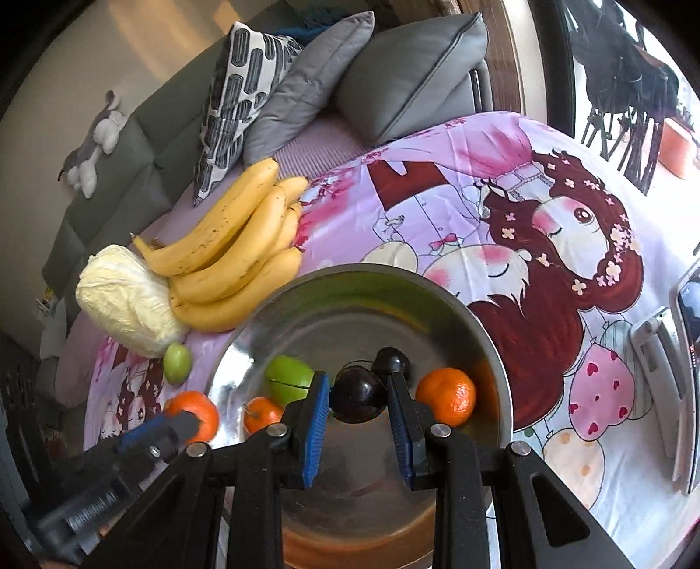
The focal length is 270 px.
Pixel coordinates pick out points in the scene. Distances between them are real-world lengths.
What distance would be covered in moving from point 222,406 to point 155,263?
0.551 ft

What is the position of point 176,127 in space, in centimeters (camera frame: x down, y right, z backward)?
(-71.9, -70.7, -70.7)

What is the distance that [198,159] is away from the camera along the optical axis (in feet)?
1.482

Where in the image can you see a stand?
(662, 387)

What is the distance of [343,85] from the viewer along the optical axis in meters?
0.380

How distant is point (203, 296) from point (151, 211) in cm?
102.3

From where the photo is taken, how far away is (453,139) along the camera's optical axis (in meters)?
0.294

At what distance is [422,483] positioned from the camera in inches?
2.62

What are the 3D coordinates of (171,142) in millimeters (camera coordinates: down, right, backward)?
(-662, -730, -730)

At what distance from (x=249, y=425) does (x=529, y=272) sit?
245mm

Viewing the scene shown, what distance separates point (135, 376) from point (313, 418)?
1.400 feet

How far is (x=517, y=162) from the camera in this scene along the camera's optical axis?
23.0 cm

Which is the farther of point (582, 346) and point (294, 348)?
point (294, 348)

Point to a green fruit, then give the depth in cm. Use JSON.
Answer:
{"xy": [289, 379], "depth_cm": 18.1}

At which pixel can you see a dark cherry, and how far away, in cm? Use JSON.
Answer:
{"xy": [358, 401], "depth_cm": 11.8}

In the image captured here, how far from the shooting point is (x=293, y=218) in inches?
11.62

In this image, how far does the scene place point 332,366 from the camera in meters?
0.210

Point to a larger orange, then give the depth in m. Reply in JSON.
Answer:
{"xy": [446, 396], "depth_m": 0.137}

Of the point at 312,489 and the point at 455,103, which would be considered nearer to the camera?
the point at 312,489

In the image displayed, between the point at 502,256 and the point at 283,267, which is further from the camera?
the point at 283,267

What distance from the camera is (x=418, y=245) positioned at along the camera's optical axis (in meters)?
0.231
